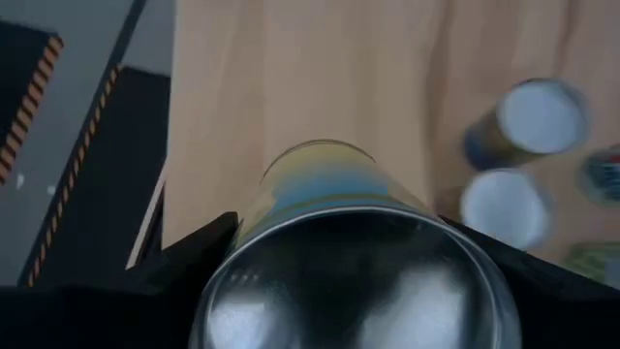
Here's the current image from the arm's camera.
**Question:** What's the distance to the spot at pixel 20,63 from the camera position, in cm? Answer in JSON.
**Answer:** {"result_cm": 160.3}

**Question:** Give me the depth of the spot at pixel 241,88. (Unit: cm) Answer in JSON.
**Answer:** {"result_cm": 24.5}

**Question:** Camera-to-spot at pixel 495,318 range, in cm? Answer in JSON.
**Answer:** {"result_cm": 7.4}

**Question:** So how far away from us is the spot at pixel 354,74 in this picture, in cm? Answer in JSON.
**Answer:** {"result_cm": 23.5}

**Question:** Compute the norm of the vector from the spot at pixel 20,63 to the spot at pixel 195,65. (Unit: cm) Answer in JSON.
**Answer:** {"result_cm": 201.0}

